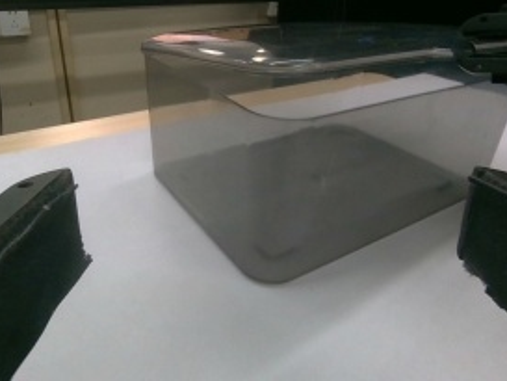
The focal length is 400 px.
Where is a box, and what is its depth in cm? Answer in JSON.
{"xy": [325, 125], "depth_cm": 18.4}
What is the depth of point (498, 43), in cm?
21.2
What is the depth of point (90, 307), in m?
0.205
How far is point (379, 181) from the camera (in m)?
0.227
